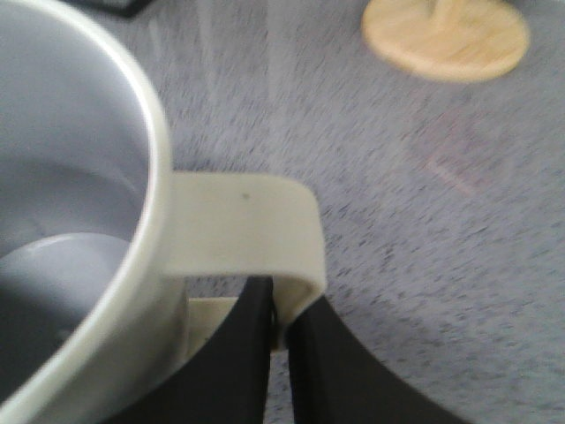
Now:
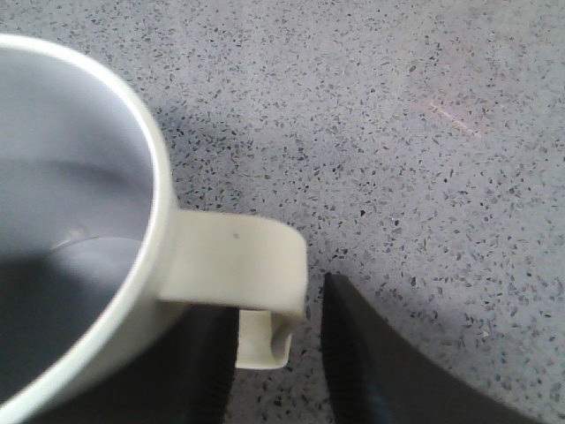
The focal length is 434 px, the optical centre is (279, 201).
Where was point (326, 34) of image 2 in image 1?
[336, 110]
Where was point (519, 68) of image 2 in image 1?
[491, 137]
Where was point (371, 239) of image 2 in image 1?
[369, 262]
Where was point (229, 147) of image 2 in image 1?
hidden
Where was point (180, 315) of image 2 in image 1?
on the gripper
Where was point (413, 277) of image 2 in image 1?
[402, 291]
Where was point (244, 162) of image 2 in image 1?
hidden
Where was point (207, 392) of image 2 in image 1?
on the gripper
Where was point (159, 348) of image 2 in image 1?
on the gripper
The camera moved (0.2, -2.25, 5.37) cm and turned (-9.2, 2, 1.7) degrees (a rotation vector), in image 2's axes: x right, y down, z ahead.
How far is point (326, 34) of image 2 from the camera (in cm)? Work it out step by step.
Same point in image 1: (336, 110)
Lens distortion: small
Without the rotation = (336, 110) rotated by (9.2, -2, -1.7) degrees = (319, 33)
Shift in x = 319 - 326 = -7 px, too small to triangulate
Depth ≈ 24.4 cm
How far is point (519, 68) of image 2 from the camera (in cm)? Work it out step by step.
Same point in image 1: (491, 137)
Lens distortion: small
Without the rotation = (491, 137) rotated by (9.2, -2, -1.7) degrees = (477, 59)
Shift in x = 477 - 519 = -42 px
Pixels from centre = 477 - 279 = 198 px
Depth = (focal length × move right - pixels from centre × move ahead) / shift = (434 × 0.2 - 198 × 5.37) / (-42) = (86.8 - 1063.26) / (-42) = -976.46 / (-42) = 23.2 cm
